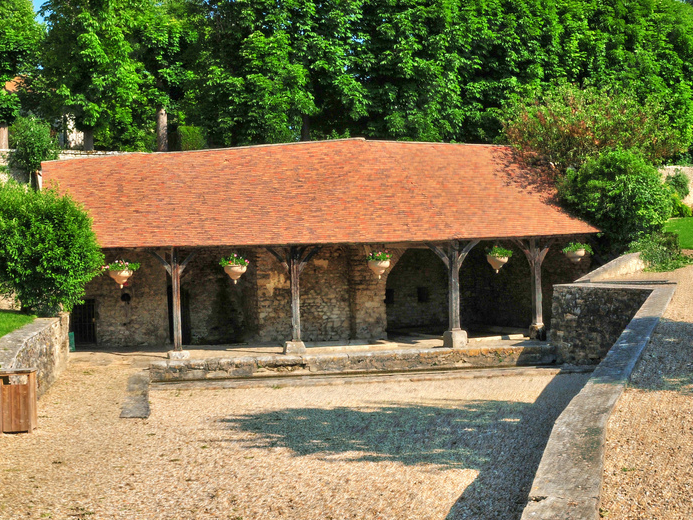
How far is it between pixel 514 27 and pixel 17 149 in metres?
16.9

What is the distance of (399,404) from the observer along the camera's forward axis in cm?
1011

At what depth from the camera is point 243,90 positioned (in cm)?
2258

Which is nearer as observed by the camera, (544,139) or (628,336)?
(628,336)

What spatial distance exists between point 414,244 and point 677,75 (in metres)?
16.9

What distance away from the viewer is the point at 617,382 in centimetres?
684

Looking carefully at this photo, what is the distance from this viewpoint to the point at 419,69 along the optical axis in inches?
921

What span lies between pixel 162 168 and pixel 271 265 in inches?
139

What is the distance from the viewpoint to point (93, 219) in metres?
14.9

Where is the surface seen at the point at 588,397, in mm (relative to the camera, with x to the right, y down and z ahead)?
(2174, 1233, 6425)

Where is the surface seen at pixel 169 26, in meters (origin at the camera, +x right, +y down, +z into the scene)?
(-6.83, -9.03, 27.92)

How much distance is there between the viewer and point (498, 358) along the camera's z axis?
44.7 feet

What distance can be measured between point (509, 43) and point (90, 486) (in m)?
21.6

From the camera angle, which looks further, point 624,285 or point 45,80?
point 45,80

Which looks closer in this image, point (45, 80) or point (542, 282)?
point (542, 282)

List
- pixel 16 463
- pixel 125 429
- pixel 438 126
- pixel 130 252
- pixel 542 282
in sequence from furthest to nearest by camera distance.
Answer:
pixel 438 126, pixel 542 282, pixel 130 252, pixel 125 429, pixel 16 463

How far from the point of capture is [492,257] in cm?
1599

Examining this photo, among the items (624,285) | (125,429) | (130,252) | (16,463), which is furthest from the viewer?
(130,252)

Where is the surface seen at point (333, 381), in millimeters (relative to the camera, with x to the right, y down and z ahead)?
(-210, 2037, 12238)

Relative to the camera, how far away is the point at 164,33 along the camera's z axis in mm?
27770

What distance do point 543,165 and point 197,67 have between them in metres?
12.5

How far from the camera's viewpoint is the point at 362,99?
23.4 metres

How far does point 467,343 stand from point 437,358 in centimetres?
227
